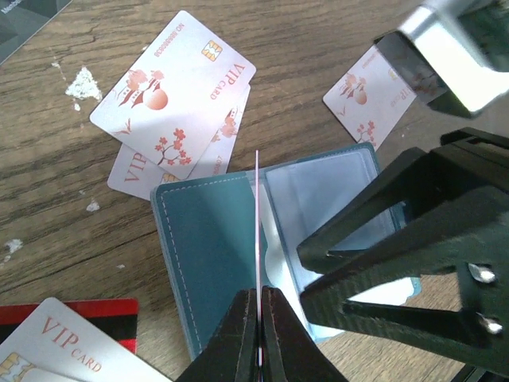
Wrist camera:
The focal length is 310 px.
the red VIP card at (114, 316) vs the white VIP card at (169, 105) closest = red VIP card
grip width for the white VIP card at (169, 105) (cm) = 5.4
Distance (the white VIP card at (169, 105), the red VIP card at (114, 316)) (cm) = 10.6
